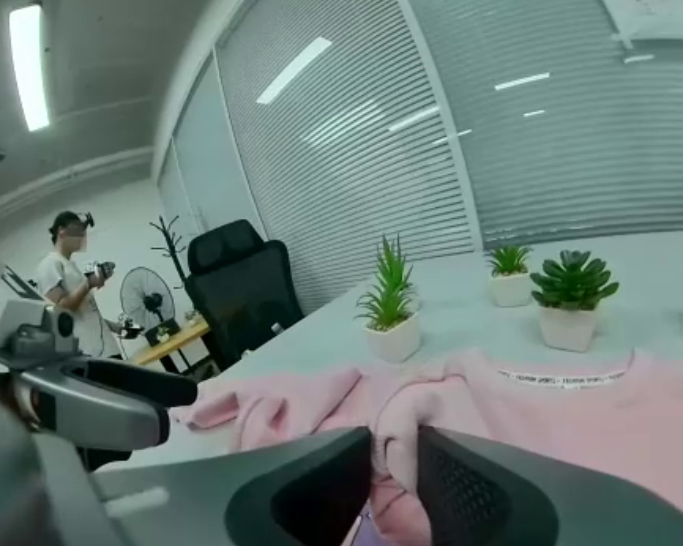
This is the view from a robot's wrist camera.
(1) Who's closer to the camera, pixel (267, 237) or pixel (442, 202)?
(A) pixel (442, 202) (B) pixel (267, 237)
Solution: (A)
(2) Is pixel (606, 240) or is pixel (275, 488) the farther one from the camera?
(A) pixel (606, 240) (B) pixel (275, 488)
Solution: (A)
(3) Measure pixel (275, 488) to pixel (606, 240), straight line.
(A) 0.979m (B) 0.469m (C) 1.414m (D) 0.677m
Solution: (D)
(4) In this image, is pixel (475, 294) over 0.1m away from the camera?
(A) Yes (B) No
Solution: (A)
(5) Give the 3D distance separating pixel (267, 237) and pixel (297, 362).
(A) 2.375m (B) 1.179m
Solution: (B)
(6) Is pixel (595, 336) in front of pixel (297, 362), as seen from the camera?
(A) No (B) Yes
Solution: (B)
(7) Any idea how far pixel (595, 336) is from pixel (475, 294)?
(A) 0.207m (B) 0.119m
Solution: (A)
